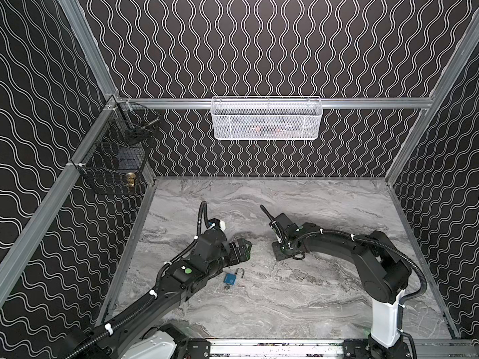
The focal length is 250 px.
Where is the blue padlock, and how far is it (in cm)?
(230, 279), 90.2 cm
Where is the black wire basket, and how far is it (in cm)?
(114, 163), 94.5 cm
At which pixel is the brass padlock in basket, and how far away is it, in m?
(131, 176), 0.826 m
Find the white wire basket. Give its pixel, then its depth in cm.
(296, 121), 95.8 cm
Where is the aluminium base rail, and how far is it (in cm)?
(205, 355), 75.1 cm
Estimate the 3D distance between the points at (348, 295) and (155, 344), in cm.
62.8
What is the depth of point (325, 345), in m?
0.787
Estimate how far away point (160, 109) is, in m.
1.007
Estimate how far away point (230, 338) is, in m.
0.792
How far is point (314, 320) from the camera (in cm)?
82.1
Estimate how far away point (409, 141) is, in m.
1.063
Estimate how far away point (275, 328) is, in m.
0.808
